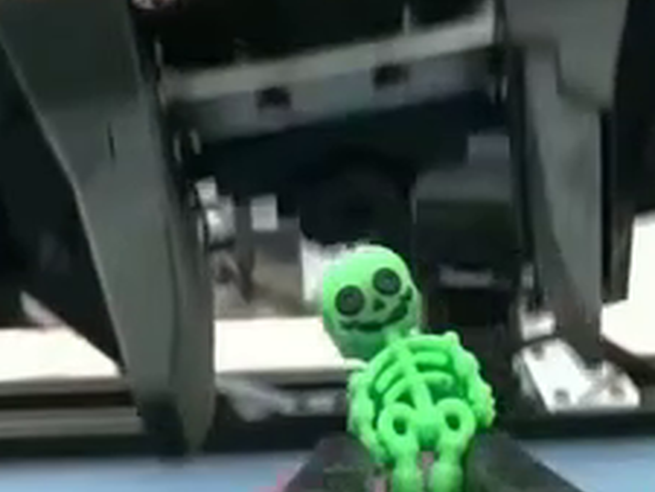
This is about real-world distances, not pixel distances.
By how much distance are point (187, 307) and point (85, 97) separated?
0.041 m

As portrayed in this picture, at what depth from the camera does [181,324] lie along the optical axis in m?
0.111

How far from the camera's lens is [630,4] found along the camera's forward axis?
0.482 ft

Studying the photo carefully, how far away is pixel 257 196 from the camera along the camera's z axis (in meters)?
0.186

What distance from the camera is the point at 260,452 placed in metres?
0.500

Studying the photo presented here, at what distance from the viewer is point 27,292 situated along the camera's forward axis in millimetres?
166

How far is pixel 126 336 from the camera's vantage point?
110mm

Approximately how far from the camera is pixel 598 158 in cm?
11.9

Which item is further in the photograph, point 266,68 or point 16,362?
point 16,362

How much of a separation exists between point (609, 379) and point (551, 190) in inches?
16.74

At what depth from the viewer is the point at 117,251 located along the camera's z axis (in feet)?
0.386

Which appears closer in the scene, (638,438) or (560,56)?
(560,56)

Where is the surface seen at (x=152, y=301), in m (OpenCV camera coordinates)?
(-0.021, 0.007, 0.112)

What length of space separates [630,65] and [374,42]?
0.043 metres

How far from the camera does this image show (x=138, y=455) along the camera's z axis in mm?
504

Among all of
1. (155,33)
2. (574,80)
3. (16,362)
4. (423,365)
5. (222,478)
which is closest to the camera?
(423,365)

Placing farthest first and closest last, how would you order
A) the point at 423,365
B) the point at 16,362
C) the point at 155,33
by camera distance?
the point at 16,362 → the point at 155,33 → the point at 423,365

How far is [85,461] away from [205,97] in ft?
1.252

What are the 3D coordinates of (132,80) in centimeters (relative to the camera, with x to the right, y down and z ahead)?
(-2.8, -2.4, 13.9)

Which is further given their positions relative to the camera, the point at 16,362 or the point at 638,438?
the point at 16,362

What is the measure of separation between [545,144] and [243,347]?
51.1 centimetres

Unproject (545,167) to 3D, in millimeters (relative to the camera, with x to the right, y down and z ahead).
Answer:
(27, -10, 119)

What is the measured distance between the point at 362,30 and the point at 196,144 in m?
0.035
